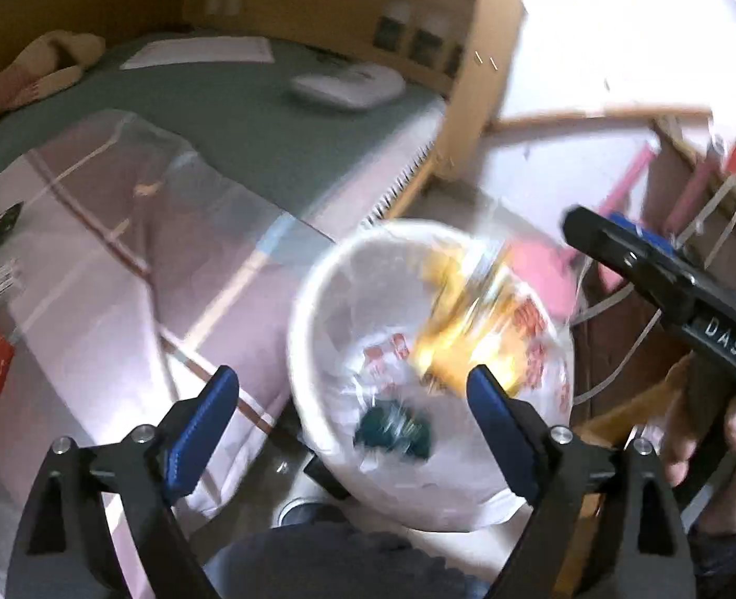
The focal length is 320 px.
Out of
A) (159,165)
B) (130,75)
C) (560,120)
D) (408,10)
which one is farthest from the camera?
(560,120)

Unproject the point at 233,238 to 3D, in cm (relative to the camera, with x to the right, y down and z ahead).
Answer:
(-15.2, -6.8, 33.7)

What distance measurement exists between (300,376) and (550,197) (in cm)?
129.2

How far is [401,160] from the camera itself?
572mm

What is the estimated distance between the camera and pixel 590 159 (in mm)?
926

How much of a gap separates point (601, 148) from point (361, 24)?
1.00 meters

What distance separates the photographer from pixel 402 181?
53.8cm

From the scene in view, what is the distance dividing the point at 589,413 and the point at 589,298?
54.1cm

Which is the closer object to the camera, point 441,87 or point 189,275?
point 189,275

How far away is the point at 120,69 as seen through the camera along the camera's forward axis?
22.03 inches

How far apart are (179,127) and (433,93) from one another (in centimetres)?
87.4

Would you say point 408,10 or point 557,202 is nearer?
point 408,10

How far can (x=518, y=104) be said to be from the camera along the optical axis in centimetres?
92.0

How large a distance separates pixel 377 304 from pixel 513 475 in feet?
0.88

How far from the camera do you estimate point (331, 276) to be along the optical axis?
10.05 inches

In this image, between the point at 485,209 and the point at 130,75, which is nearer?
the point at 130,75

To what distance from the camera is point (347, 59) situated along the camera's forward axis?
94.1cm

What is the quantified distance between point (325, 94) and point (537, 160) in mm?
898

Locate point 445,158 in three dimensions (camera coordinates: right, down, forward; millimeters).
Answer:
(176, -311, 651)

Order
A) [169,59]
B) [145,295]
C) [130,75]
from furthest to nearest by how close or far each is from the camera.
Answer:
1. [169,59]
2. [130,75]
3. [145,295]

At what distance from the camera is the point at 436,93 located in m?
0.95

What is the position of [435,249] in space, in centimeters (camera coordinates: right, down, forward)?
(7.0, -5.2, 32.4)

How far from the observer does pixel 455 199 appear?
4.216ft
